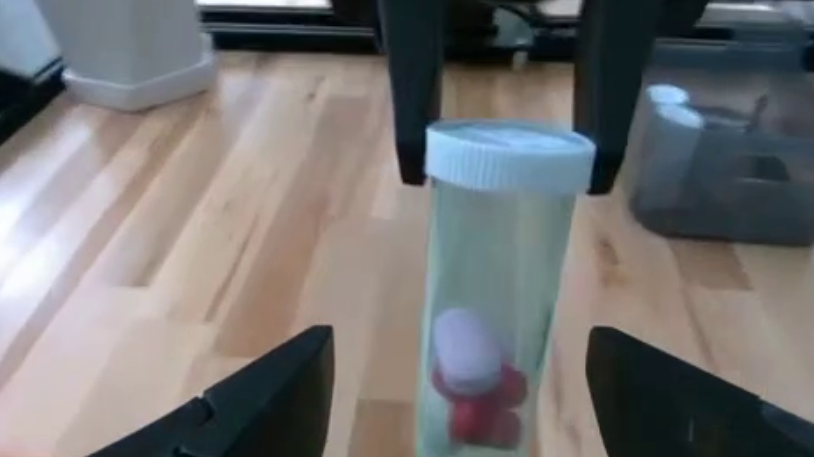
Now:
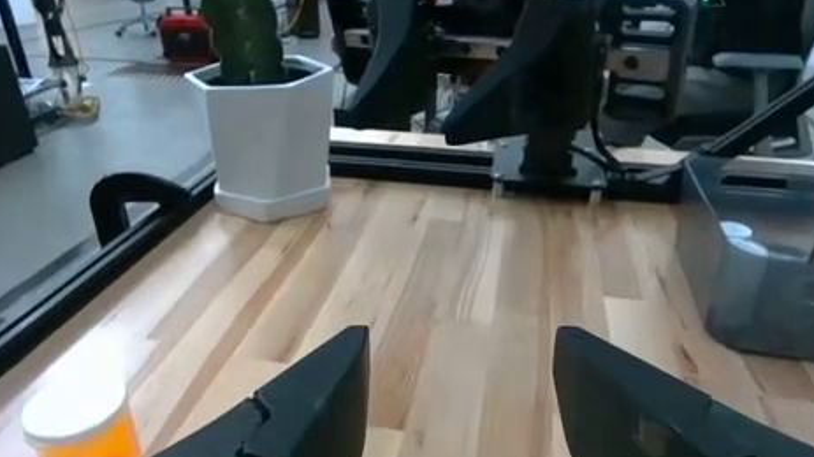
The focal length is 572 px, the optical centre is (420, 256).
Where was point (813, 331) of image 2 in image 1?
[745, 210]
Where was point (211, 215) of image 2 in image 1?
[69, 105]
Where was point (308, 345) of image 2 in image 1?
[172, 266]
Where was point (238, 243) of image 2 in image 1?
[99, 138]
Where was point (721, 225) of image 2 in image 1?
[652, 91]
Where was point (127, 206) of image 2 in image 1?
out of view
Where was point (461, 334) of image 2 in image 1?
[354, 236]
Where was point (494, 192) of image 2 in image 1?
hidden
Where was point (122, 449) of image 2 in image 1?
out of view
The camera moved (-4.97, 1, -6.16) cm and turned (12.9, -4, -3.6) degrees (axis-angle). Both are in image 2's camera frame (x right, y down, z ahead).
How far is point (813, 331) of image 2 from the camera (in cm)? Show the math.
Match in image 1: (745, 210)
Lens distortion: small
Corrected for the turn = (745, 210) rotated by (-12.9, 4, 3.6) degrees = (803, 363)
Shift in y = 363 - 331 = 32 px
Pixels from centre = 363 - 256 = 107 px
Depth = (focal length × move down - pixels from centre × move ahead) / shift = (572 × 1 - 107 × (-6.16)) / 32 = (572 - (-659.12)) / 32 = 1231.12 / 32 = 38.5 cm
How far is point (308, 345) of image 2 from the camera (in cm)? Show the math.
Match in image 1: (172, 266)
Lens distortion: small
Corrected for the turn = (172, 266) rotated by (-12.9, 4, 3.6) degrees = (208, 381)
Shift in x = 208 - 308 = -100 px
Pixels from centre = 208 - 420 = -212 px
Depth = (focal length × move right - pixels from centre × move ahead) / shift = (572 × (-4.97) - (-212) × (-6.16)) / (-100) = (-2842.84 - 1305.92) / (-100) = -4148.76 / (-100) = 41.5 cm
